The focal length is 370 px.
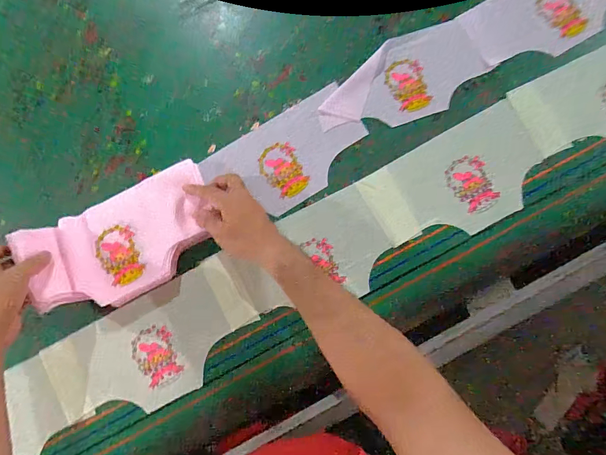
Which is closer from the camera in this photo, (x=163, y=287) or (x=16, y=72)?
(x=163, y=287)

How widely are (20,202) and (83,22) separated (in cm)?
30.9

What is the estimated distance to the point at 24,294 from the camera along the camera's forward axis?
0.466m

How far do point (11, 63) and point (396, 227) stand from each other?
66.8 centimetres

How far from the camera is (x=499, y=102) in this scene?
0.560 metres

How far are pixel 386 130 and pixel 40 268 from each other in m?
0.518

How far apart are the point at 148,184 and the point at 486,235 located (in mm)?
500

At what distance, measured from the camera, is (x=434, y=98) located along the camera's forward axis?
561mm

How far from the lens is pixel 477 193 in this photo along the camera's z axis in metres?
0.542

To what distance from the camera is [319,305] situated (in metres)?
0.428

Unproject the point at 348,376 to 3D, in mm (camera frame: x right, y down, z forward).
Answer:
(50, 161, 405)

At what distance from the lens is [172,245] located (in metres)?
0.534

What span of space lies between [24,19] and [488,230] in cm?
80.9

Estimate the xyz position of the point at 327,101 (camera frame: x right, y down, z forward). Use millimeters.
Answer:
(37, -193, 569)

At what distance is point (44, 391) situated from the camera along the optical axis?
542 millimetres

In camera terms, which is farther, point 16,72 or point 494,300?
point 16,72

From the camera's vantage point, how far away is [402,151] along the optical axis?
55.7cm

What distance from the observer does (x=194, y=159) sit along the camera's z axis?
566mm

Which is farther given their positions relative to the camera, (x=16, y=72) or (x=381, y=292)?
(x=16, y=72)

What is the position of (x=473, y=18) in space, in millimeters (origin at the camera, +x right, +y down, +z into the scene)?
(259, -317, 568)

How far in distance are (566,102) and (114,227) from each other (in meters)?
0.682
